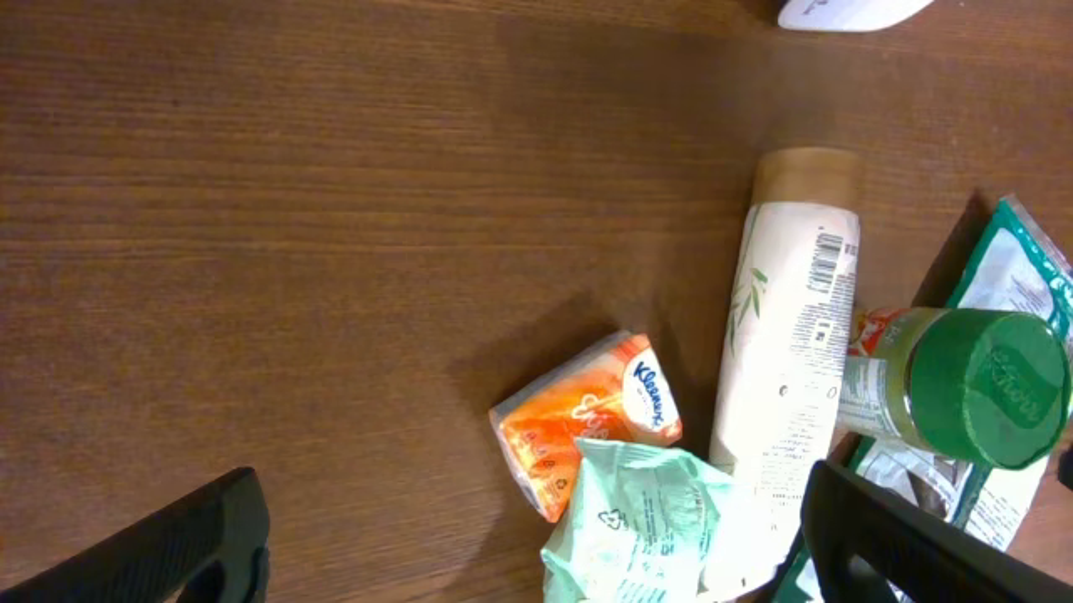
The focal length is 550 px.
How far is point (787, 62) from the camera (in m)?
0.293
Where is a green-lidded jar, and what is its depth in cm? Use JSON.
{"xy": [956, 379], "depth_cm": 21.8}
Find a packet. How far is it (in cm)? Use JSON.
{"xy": [624, 553], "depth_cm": 21.3}
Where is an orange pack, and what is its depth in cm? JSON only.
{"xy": [601, 399], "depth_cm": 22.6}
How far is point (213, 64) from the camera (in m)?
0.207
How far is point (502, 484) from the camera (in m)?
0.242
